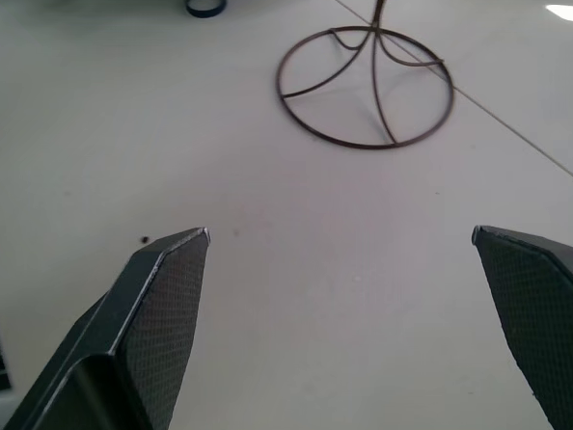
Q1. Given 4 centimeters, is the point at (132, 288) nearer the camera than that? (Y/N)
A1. N

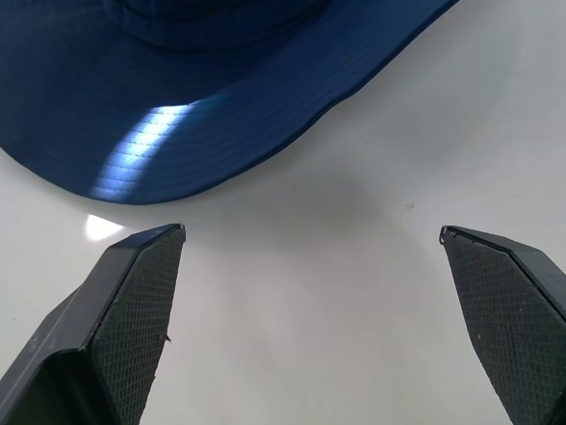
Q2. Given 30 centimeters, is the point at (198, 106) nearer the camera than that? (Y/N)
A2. Y

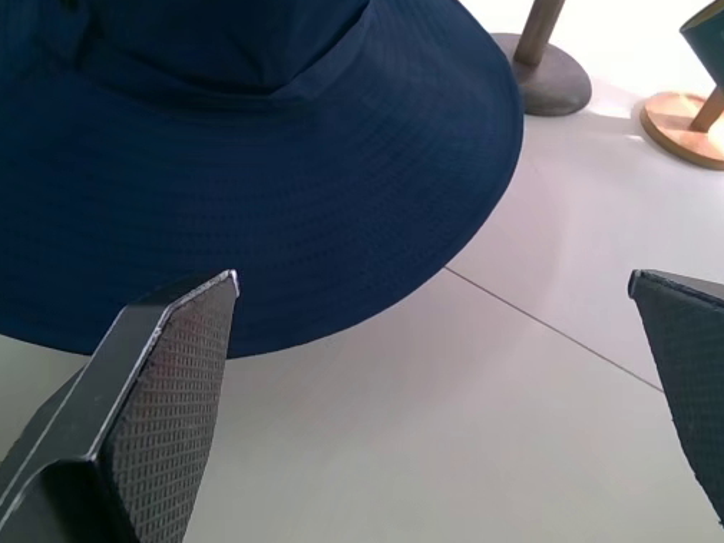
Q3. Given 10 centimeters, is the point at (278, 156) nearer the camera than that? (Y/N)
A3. N

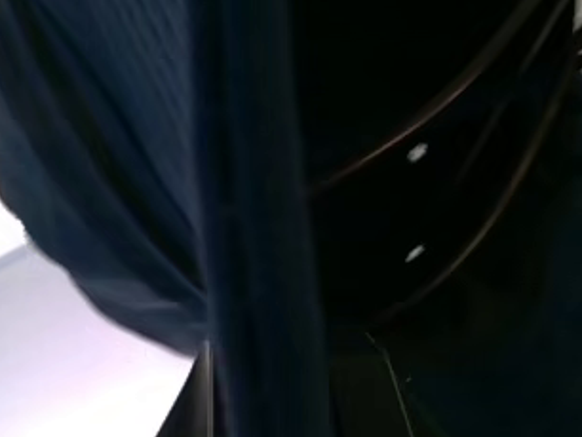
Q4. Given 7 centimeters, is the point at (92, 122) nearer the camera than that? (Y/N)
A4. N

